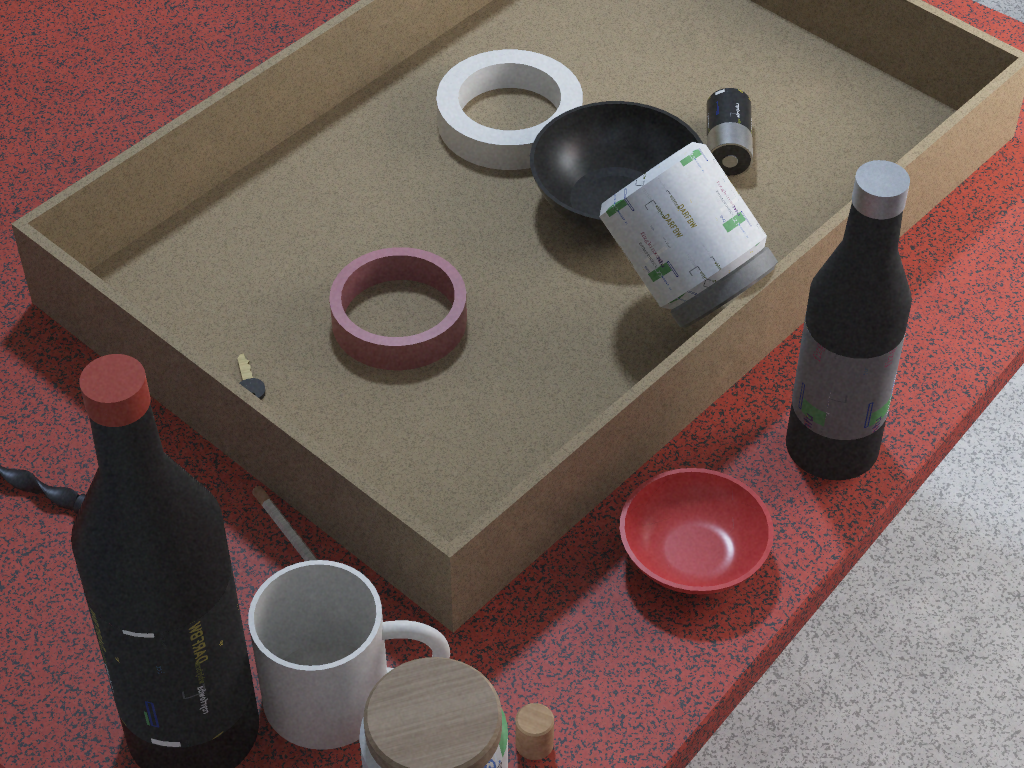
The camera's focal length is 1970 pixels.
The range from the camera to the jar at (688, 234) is 1.2 metres.
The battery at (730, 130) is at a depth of 1.4 metres.
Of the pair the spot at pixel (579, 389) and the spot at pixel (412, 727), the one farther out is the spot at pixel (579, 389).
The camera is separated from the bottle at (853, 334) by 1.1 metres.
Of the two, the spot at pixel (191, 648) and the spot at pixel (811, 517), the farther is the spot at pixel (811, 517).
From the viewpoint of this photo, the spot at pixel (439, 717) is 1.0 metres away.
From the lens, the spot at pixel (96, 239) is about 1.4 metres away.
